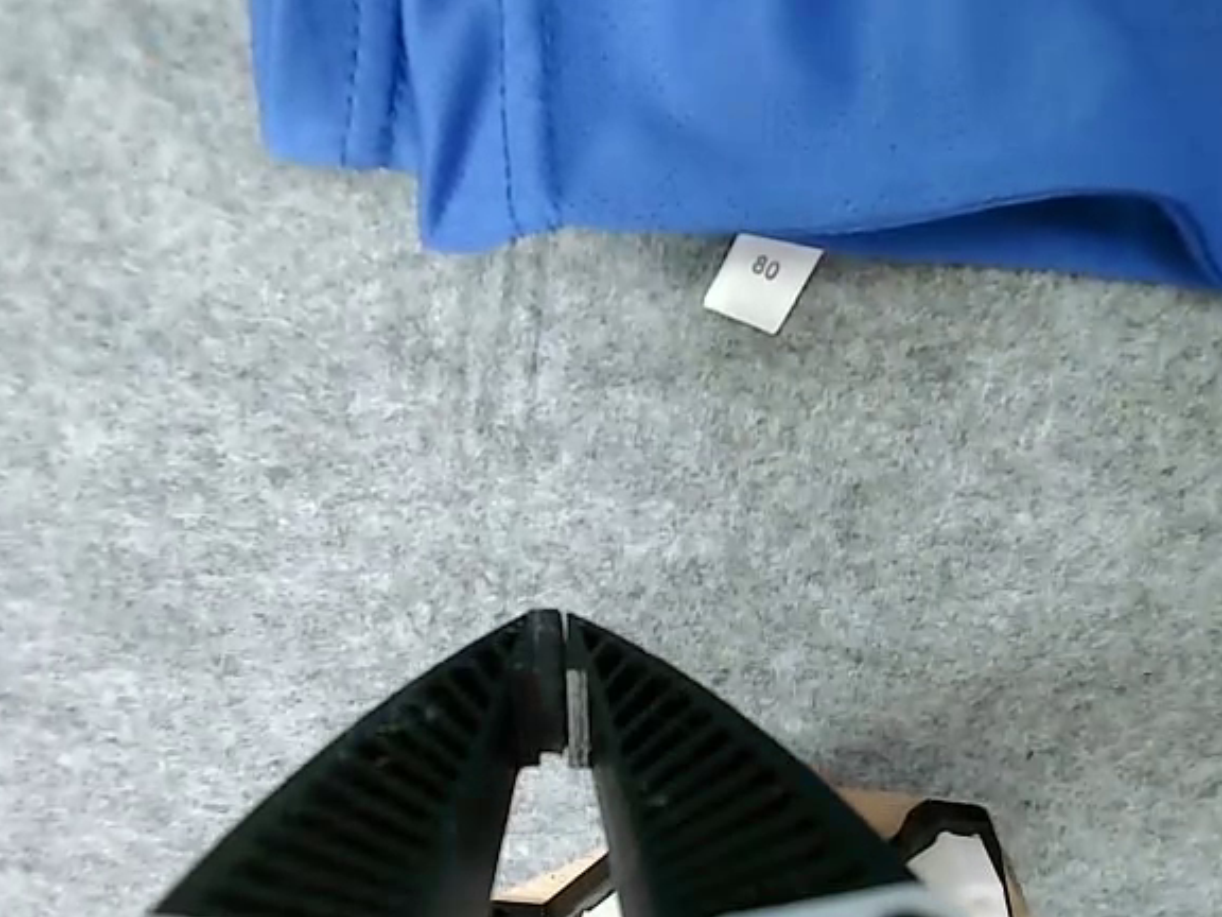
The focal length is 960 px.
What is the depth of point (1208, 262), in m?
0.148
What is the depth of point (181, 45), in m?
0.138
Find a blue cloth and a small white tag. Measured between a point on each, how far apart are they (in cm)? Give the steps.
Blue cloth: pixel (1108, 130), depth ~ 13.0 cm
Small white tag: pixel (764, 270), depth ~ 15.7 cm
Offset in the image plane ~ 4.3 cm
Depth offset = 15.7 - 13.0 = 2.7 cm
Distance = sqrt(offset in the image plane**2 + depth offset**2) = sqrt(4.3**2 + 2.7**2) = 5.1 cm
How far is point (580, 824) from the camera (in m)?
0.217
